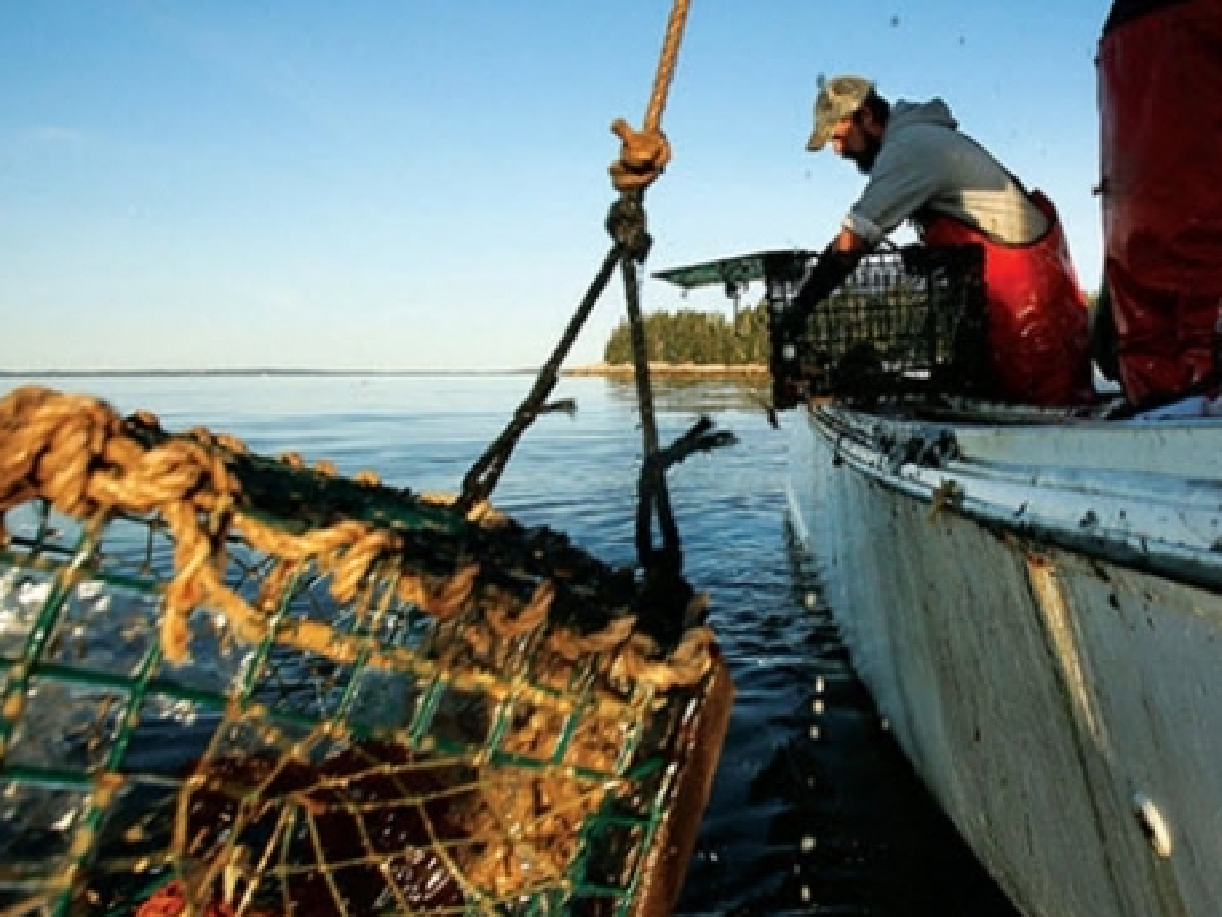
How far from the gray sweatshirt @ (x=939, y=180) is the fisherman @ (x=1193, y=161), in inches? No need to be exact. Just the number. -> 32
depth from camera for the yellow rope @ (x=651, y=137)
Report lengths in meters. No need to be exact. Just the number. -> 1.36
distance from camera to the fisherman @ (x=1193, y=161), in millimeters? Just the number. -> 2049
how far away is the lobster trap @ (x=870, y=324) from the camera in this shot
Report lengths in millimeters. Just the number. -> 2935
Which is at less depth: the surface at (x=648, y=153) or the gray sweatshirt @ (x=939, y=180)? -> surface at (x=648, y=153)
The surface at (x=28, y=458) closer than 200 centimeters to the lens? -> yes
